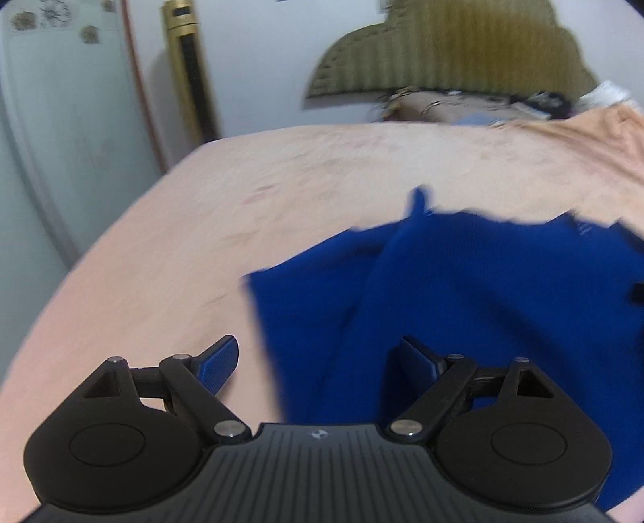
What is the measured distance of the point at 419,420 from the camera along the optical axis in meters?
0.06

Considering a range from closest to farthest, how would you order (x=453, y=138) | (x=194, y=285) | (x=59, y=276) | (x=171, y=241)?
(x=194, y=285)
(x=171, y=241)
(x=453, y=138)
(x=59, y=276)

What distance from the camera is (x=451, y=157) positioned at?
0.42m

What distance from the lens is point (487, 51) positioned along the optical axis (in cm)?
107.0

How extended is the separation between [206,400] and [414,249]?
0.20 metres

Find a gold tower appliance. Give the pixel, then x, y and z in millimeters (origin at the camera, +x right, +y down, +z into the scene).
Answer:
[189, 69], at (-460, -718, 861)

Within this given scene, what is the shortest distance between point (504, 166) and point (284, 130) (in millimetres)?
449

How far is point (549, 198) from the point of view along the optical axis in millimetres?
310

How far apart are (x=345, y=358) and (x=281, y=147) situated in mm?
446

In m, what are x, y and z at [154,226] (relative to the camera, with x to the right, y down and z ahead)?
(-0.204, -0.051, 0.342)

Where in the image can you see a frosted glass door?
(60, 120)

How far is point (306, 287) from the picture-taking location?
0.733 feet

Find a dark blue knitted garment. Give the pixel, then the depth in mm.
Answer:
(483,290), 187 mm

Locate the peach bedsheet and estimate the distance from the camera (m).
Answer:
(281, 193), 0.367 m

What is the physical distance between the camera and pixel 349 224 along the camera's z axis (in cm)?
29.9

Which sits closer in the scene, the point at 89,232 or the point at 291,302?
the point at 291,302

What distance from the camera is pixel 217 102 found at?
1180mm

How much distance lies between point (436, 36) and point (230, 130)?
109.5cm

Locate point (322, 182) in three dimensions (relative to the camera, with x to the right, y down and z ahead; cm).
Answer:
(0.7, -10.8, 37.8)

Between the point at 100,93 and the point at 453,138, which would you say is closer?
the point at 453,138

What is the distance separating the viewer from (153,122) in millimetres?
1160
